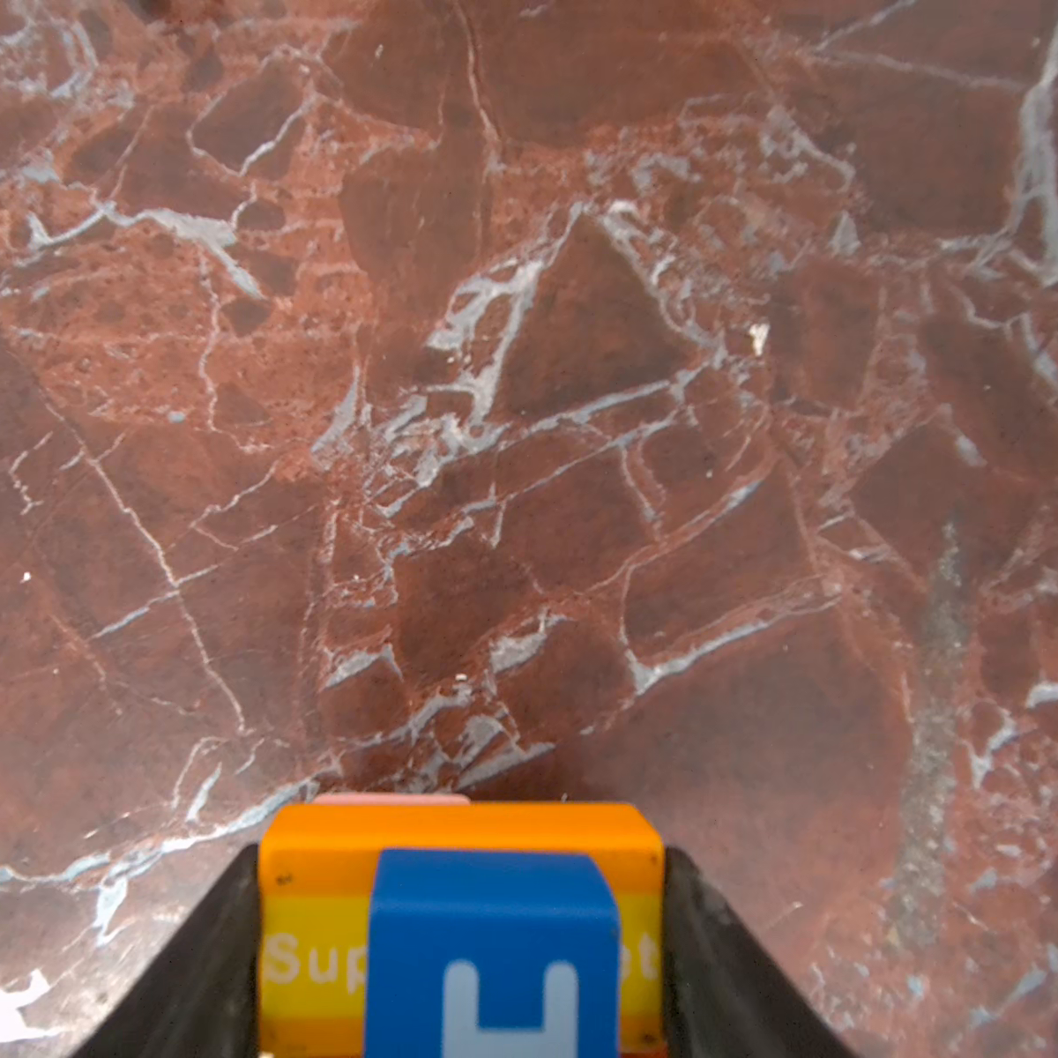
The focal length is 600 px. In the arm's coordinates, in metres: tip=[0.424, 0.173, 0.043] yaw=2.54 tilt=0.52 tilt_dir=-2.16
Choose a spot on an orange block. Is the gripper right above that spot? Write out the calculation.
Orange block: at (459, 830)
Spot straight below the gripper: (446, 874)
Error right in the picture ≈ 0.002 m
Error up in the picture ≈ 0.008 m
Picture right, in the arm's axes = (cos(yaw), sin(yaw)) = (cos(2.54), sin(2.54)) = (-0.824, 0.566)
Picture up, in the arm's axes = (-sin(yaw), cos(yaw)) = (-0.566, -0.824)
Move = error right * picture right + error up * picture up = 0.002 * (-0.824, 0.566) + 0.008 * (-0.566, -0.824) = (-0.006, -0.005) m
Goal = tip + move = (0.424, 0.173) + (-0.006, -0.005) = (0.418, 0.168) m
Distance to move = sqrt((-0.006)^2 + (-0.005)^2) = 0.008 m
Lined up (within 0.02 m)? 0.008 < 0.02, so yes
